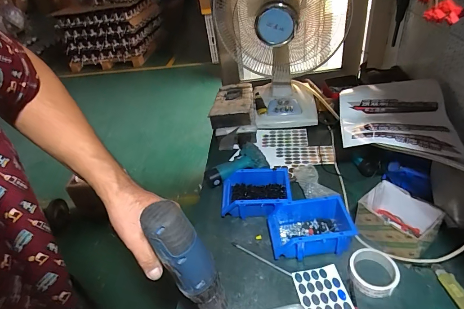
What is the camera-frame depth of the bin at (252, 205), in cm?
80.9
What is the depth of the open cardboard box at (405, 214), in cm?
66.8
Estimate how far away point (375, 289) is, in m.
0.605
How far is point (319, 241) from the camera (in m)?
0.670
